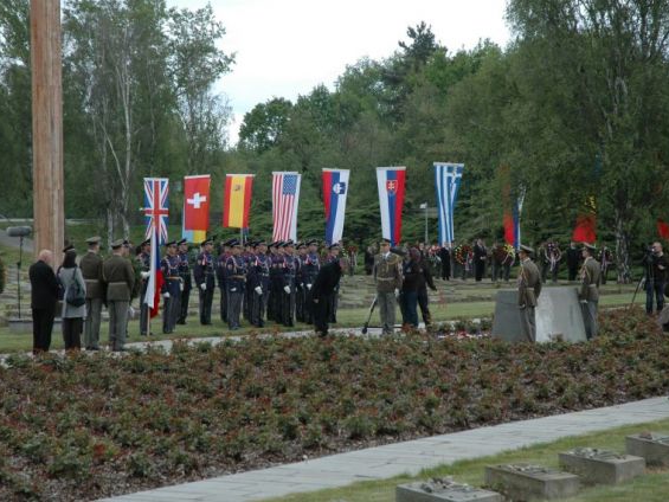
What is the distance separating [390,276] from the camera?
23.9 meters

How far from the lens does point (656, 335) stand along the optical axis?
22147 millimetres

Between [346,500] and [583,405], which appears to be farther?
[583,405]

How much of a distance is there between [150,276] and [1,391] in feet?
31.7

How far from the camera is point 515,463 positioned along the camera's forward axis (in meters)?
9.63

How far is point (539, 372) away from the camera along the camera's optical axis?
16.7 metres

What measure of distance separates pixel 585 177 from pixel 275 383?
33711 millimetres

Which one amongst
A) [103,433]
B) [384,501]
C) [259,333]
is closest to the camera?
[384,501]

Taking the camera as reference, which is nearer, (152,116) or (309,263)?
(309,263)

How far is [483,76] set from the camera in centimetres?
6978

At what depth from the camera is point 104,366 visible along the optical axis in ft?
52.9

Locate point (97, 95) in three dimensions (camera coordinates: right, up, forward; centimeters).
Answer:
(-1181, 777, 6152)

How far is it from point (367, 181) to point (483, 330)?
54817 mm

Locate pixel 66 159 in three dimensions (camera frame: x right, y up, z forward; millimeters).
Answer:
(-13370, 4585, 61621)

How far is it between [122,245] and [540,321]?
7.29 metres

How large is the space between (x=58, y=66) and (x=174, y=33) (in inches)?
1840

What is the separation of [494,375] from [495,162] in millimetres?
40686

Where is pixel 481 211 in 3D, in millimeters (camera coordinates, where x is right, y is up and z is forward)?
(7276, 1966, 61032)

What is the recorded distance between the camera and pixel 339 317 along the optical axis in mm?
29906

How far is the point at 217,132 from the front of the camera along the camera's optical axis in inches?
2666

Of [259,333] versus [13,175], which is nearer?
[259,333]

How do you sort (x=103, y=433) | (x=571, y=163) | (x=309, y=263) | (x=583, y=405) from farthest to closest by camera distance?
(x=571, y=163), (x=309, y=263), (x=583, y=405), (x=103, y=433)

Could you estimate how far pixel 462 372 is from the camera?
54.8ft
